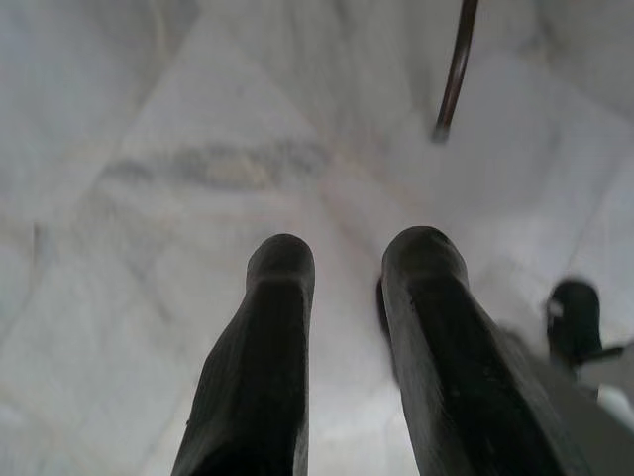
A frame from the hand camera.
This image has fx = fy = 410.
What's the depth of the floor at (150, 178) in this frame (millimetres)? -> 613 millimeters
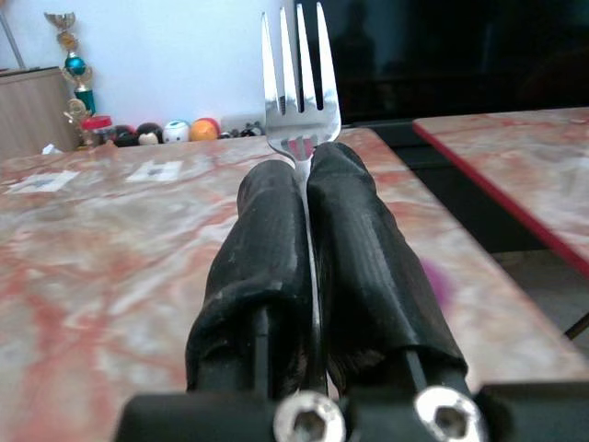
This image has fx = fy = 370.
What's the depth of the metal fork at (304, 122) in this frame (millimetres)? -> 115 millimeters
